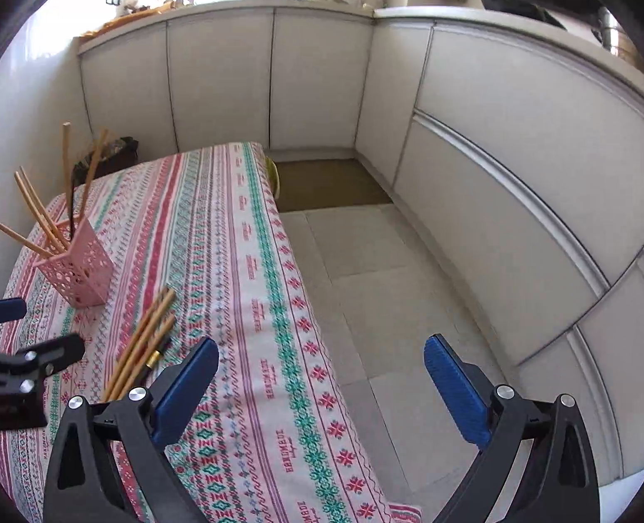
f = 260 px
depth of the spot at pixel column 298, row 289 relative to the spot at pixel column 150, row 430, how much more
Roughly 0.244 m.
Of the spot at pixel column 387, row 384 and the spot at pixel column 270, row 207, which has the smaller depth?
The spot at pixel column 270, row 207.
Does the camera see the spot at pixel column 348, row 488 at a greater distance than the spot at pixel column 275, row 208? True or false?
False.
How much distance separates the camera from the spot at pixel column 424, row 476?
Roughly 0.366 m.
